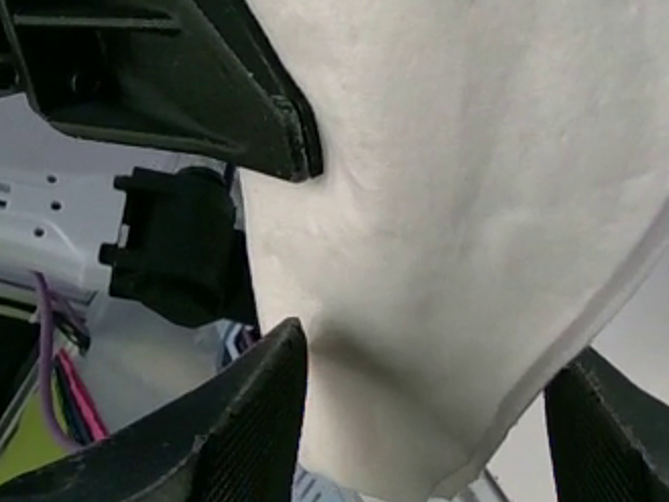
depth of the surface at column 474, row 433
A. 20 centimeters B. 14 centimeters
B
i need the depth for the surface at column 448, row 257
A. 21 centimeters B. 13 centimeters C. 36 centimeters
B
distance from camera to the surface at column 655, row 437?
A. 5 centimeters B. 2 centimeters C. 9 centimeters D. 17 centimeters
C
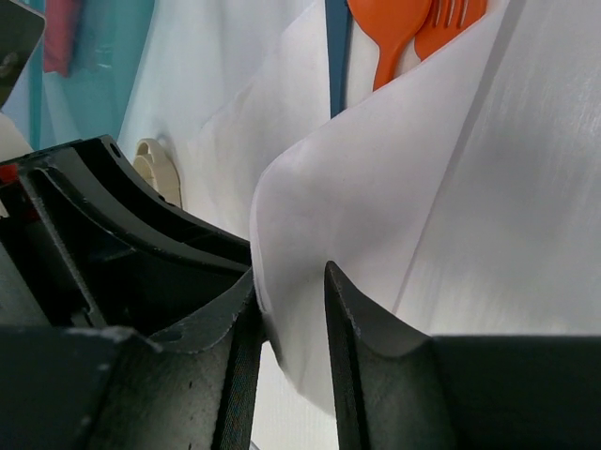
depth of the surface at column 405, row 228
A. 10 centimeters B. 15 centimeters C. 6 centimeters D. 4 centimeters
B
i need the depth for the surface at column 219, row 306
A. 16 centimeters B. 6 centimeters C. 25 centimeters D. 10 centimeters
D
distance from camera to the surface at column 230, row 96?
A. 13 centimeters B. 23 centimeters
B
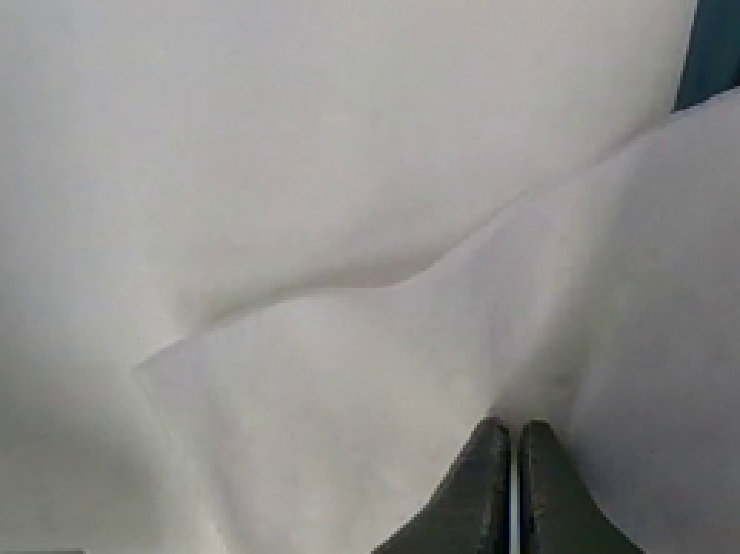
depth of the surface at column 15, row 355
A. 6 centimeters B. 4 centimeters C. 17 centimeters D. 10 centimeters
C
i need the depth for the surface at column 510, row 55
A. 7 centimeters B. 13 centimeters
B
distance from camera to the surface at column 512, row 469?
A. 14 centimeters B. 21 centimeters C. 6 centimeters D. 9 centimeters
A
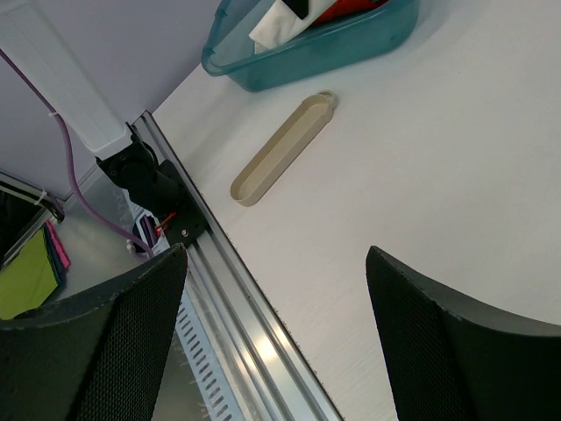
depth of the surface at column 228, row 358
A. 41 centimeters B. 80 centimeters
A
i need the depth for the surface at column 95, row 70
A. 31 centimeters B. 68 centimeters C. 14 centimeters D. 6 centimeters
B
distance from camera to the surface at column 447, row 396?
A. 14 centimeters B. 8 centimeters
B
